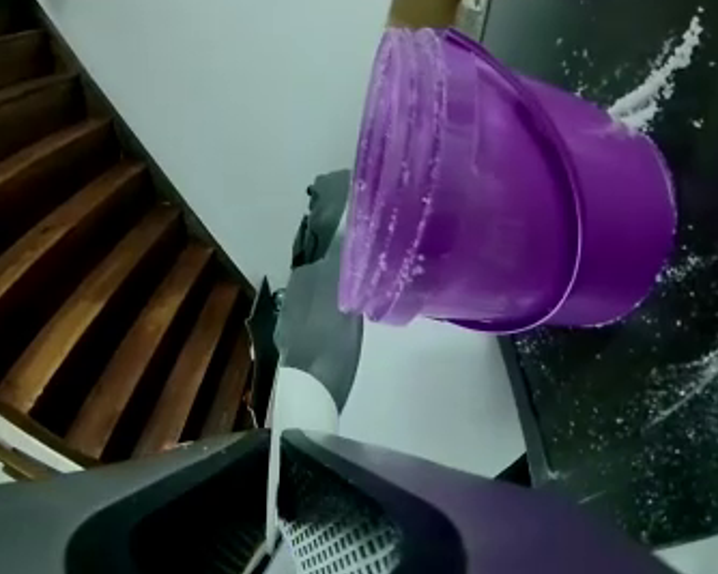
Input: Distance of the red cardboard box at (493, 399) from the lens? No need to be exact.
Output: not in this picture
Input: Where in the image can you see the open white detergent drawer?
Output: can't see any open white detergent drawer
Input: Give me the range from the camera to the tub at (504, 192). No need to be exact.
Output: approximately 0.12 m
